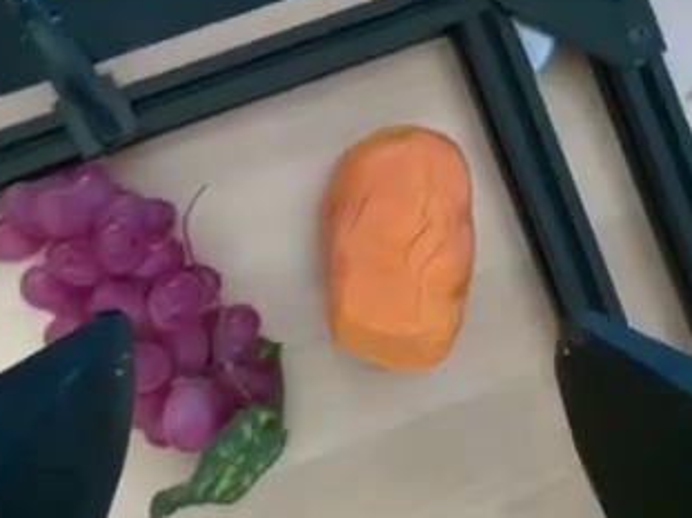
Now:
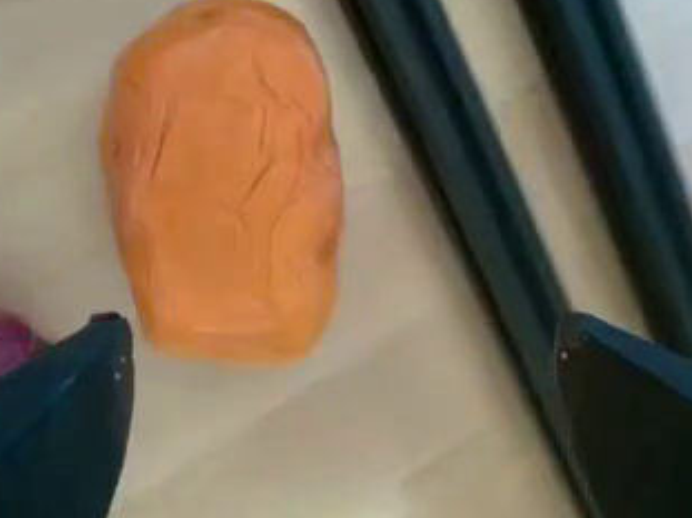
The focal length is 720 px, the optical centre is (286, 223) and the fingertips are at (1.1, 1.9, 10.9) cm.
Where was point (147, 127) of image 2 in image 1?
[354, 197]
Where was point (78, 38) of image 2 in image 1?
[315, 144]
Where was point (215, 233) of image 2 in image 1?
[387, 265]
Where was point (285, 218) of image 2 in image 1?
[433, 263]
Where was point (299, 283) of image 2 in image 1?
[437, 308]
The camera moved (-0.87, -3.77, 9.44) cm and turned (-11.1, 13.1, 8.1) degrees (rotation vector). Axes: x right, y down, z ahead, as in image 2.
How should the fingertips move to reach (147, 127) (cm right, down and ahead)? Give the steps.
Match in image 1: (354, 197)
Lens distortion: small
With the camera's turn undone = (354, 197) rotated by (11.1, -13.1, -8.1) degrees = (174, 56)
Disparity in y = 56 − 127 = -71 px
Pixels from centre = 56 − 223 = -167 px
Depth = (focal length × move down − pixels from centre × move ahead) / disparity = (720 × (-3.77) − (-167) × 9.44) / (-71) = (-2714.4 − (-1576.48)) / (-71) = -1137.92 / (-71) = 16.0 cm
Right of the camera = (x − centre x) × depth / focal length = (147 − 286) × 16.0 / 720 = -3.1 cm
Down from the camera = (y − centre y) × depth / focal length = (127 − 223) × 16.0 / 720 = -2.1 cm
Offset = (right, down, depth) − fingertips = (-3.1, -2.1, 16.0) − (1.1, 1.9, 10.9) = (-4.2, -4.0, 5.1) cm
If I closed now, would that point be between the fingertips? no
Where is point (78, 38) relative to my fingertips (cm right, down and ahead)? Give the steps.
Match in image 1: (315, 144)
Lens distortion: small
With the camera's turn undone = (315, 144) rotated by (11.1, -13.1, -8.1) degrees = (124, 3)
Disparity in x = 124 − 78 = 46 px
Pixels from centre = 124 − 286 = -162 px
Depth = (focal length × move right − pixels from centre × move ahead) / disparity = (720 × (-0.87) − (-162) × 9.44) / 46 = (-626.4 − (-1529.28)) / 46 = 902.88 / 46 = 19.6 cm
Right of the camera = (x − centre x) × depth / focal length = (78 − 286) × 19.6 / 720 = -5.7 cm
Down from the camera = (y − centre y) × depth / focal length = (38 − 223) × 19.6 / 720 = -5.0 cm
Offset = (right, down, depth) − fingertips = (-5.7, -5.0, 19.6) − (1.1, 1.9, 10.9) = (-6.8, -6.9, 8.7) cm
If I closed now, would that point be between the fingertips? no
